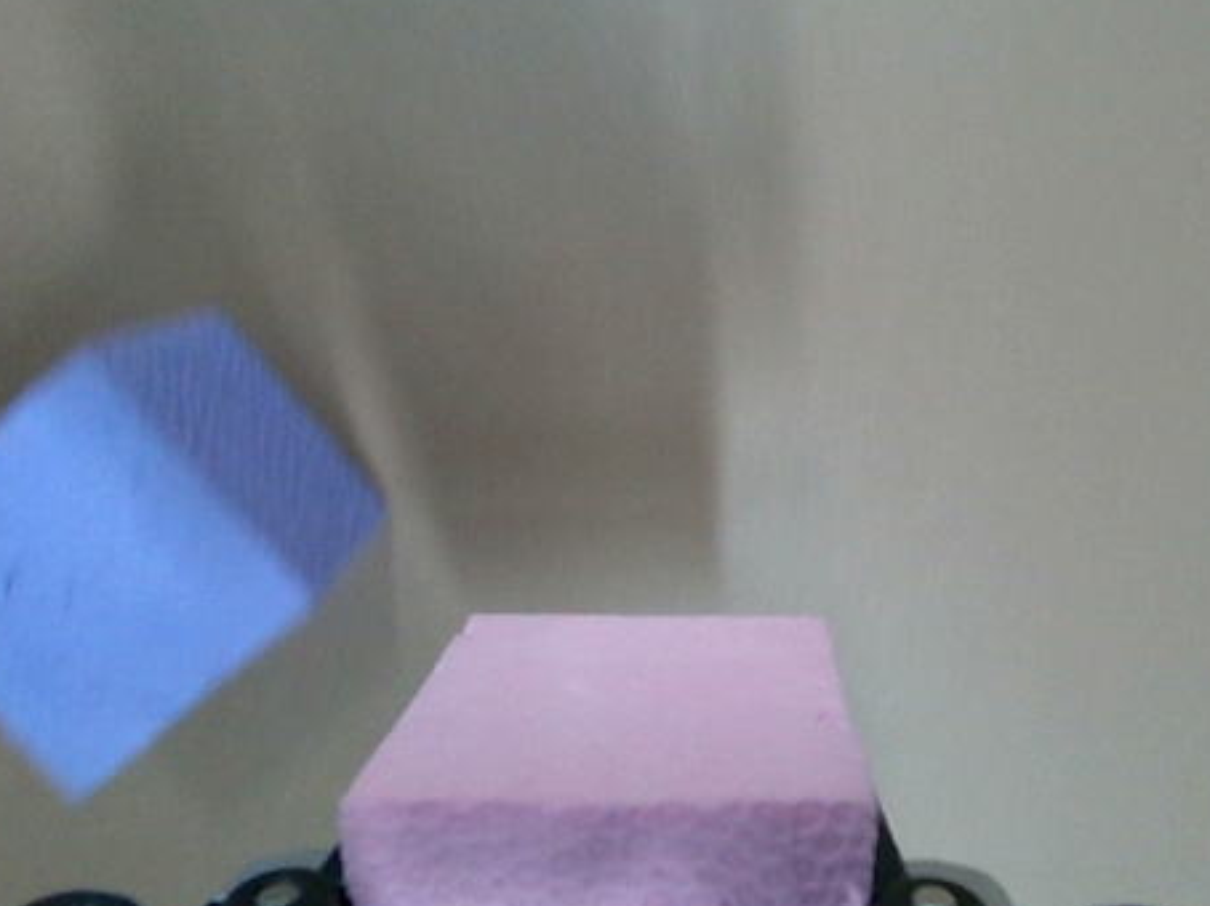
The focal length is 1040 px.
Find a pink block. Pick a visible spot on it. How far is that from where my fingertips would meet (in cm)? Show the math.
Where the fingertips would meet: at (633, 836), depth ≈ 16.4 cm
Pink block: at (611, 827), depth ≈ 11.2 cm
Forward = object depth - fingertip depth = 11.2 - 16.4 = -5.2 cm
Right of the fingertips ≈ 0.1 cm
Down from the fingertips ≈ -2.1 cm
Total distance = √(forward² + right² + down²) = √((-5.2)² + 0.1² + (-2.1)²) = 5.6 cm
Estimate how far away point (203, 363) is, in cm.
21.0
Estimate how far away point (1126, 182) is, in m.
0.23
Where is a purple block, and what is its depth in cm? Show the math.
Pixel: (153, 512)
Edge pixels: (3, 414), (230, 672)
Size in the image = √((230 - 3)² + (672 - 414)²) = 344 px
True size ≈ 5.8 cm
Depth = focal length · true size / size in the image = 1040 · 5.8 / 344 = 17.5 cm
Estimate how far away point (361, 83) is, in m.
0.22
